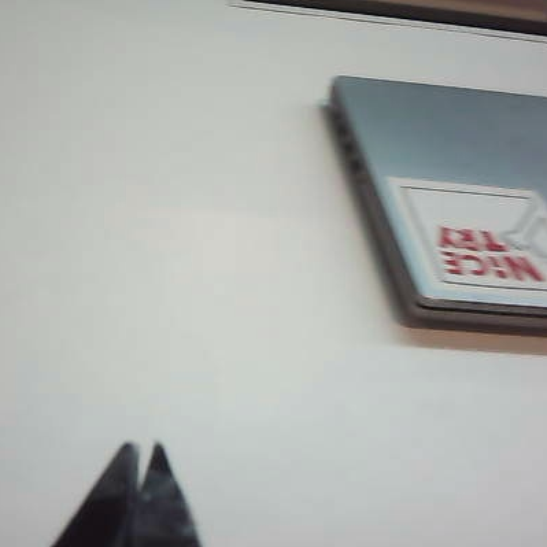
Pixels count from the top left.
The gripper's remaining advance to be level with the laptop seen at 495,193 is 11 in.
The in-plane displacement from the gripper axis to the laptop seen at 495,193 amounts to 7 in to the right and 3 in down.
